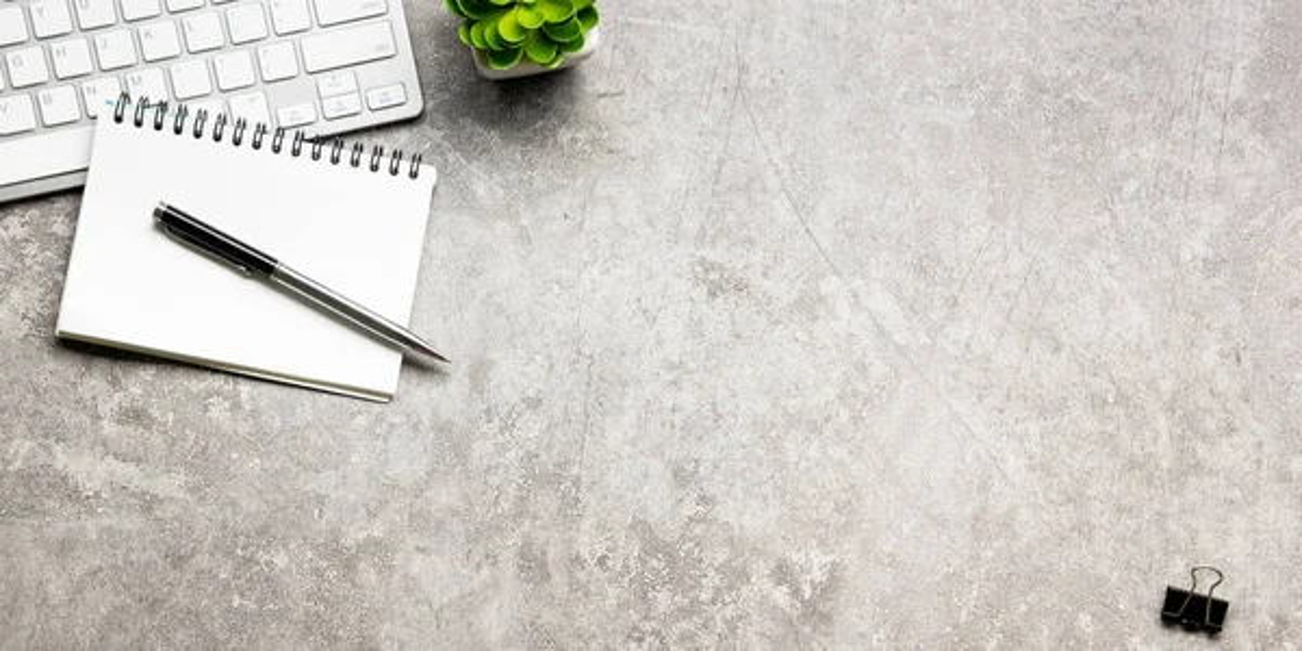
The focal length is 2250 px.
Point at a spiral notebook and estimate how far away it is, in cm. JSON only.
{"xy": [265, 211], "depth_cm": 96.5}
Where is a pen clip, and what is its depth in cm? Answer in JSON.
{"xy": [207, 250], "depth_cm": 95.6}
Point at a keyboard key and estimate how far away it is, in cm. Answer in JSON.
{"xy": [348, 46], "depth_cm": 96.6}
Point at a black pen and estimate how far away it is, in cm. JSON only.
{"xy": [283, 276], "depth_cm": 95.5}
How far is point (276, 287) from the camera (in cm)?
96.0
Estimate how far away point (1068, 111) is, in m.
1.009
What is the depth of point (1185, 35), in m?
1.013
